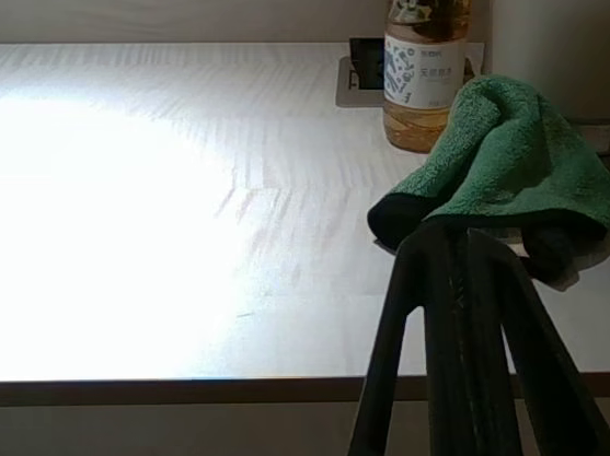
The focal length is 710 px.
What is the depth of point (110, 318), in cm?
40.9
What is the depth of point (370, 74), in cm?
68.5
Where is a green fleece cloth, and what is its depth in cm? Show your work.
Location: (511, 174)
Opposite edges: (434, 148), (576, 254)
Size in pixels = sqrt((576 - 434)^2 + (254 - 148)^2) = 177 px
Real size: about 11.1 cm
Distance = focal length * real size / size in pixels = 710 * 11.1 / 177 = 44.5 cm
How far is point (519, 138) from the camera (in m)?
0.440
